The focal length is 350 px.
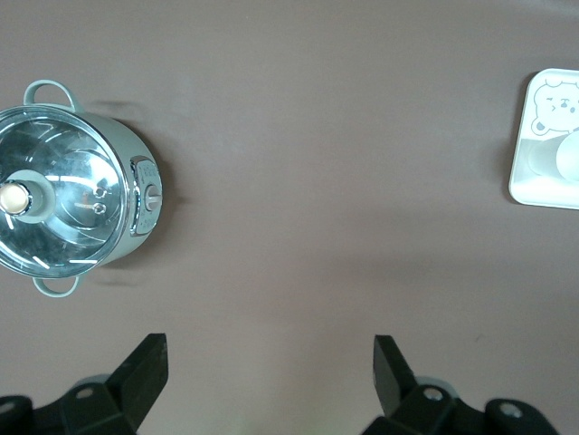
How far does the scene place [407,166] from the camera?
1.971ft

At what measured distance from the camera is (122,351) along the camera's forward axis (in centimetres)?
66.5

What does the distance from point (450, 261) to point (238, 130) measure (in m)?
0.439

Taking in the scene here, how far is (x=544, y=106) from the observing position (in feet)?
1.893

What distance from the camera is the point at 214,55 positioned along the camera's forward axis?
22.83 inches

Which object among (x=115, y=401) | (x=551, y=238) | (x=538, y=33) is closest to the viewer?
(x=115, y=401)

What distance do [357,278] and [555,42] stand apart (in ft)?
1.655

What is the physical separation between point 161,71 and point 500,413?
64.0cm

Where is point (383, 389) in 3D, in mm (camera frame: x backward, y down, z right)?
(-132, 64, 34)

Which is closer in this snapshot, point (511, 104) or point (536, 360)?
point (511, 104)

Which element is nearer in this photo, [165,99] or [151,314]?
[165,99]

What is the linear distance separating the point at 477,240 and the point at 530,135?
0.196 metres

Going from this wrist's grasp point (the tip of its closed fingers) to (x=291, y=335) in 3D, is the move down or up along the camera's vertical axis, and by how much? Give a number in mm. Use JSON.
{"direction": "down", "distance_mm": 150}

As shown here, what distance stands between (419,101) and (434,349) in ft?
1.464

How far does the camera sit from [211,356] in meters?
0.663

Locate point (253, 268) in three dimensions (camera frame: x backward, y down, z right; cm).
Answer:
(-63.4, 8.5, -7.0)

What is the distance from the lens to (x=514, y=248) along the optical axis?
61.9 cm

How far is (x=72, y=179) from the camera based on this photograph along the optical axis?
560mm

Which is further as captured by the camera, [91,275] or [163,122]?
[91,275]

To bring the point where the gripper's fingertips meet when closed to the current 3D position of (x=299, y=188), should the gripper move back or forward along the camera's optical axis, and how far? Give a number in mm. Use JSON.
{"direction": "forward", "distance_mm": 446}

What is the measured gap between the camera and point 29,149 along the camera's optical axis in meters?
0.513

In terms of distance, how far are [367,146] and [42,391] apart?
77.6cm

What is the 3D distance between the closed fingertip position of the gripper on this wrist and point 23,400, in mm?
92

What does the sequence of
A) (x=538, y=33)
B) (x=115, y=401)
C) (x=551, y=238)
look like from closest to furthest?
(x=115, y=401)
(x=538, y=33)
(x=551, y=238)

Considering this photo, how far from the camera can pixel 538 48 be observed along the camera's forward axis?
567 millimetres

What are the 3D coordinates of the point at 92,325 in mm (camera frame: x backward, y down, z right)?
(-659, 197, -378)

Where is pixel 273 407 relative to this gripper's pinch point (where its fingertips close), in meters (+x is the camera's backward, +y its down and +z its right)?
(-0.512, 0.298, -0.026)
